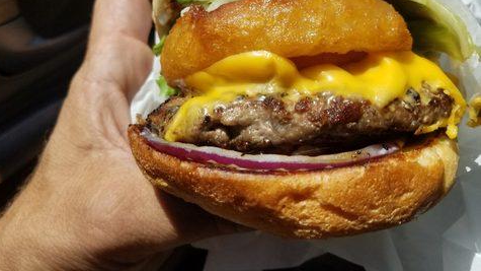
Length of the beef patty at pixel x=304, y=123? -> ~10.2 centimetres.
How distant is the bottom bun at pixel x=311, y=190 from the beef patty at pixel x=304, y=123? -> ~2.3 centimetres.
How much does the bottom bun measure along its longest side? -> ~10.1 centimetres.
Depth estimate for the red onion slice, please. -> ~28.5 centimetres.
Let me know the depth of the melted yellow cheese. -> ~28.9 centimetres.
